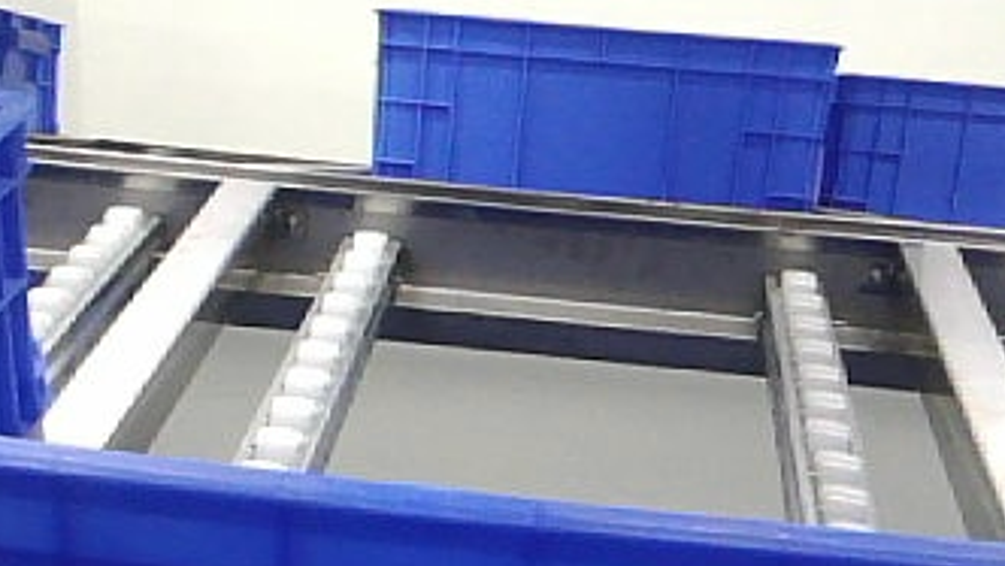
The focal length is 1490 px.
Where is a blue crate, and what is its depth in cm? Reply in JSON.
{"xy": [494, 104], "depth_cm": 143.4}
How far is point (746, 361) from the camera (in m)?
1.07
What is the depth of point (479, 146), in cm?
144.5
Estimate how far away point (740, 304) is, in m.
1.08
